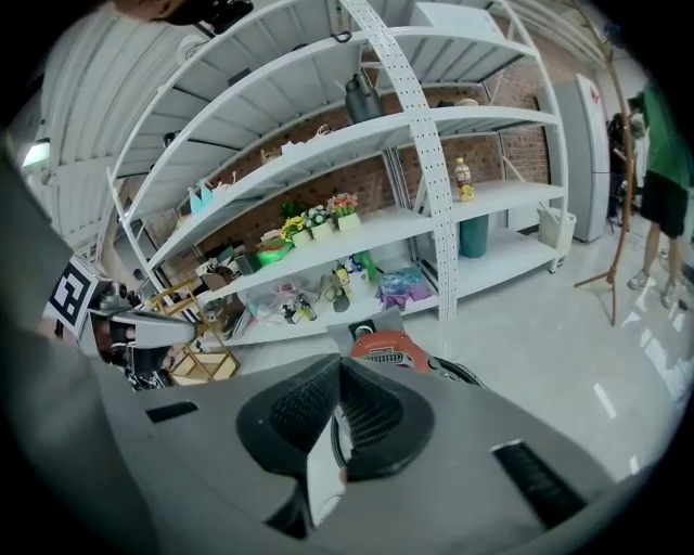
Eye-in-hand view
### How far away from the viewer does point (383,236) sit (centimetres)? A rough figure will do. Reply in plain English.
Seen from the camera, point (383,236) lies at a depth of 67 cm.

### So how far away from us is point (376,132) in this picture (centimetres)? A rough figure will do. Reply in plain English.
Point (376,132) appears at a camera distance of 47 cm.

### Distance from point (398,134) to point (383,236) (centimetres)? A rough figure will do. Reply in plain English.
As the crow flies, point (383,236) to point (398,134) is 51 cm.

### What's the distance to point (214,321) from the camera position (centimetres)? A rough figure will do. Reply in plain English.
From the lens, point (214,321) is about 118 cm away.

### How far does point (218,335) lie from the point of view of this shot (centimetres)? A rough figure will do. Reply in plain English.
Point (218,335) appears at a camera distance of 117 cm.

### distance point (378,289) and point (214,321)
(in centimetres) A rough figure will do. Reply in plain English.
The Euclidean distance from point (378,289) to point (214,321) measures 139 cm.

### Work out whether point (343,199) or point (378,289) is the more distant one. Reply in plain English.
Of the two, point (343,199) and point (378,289), the farther is point (378,289).

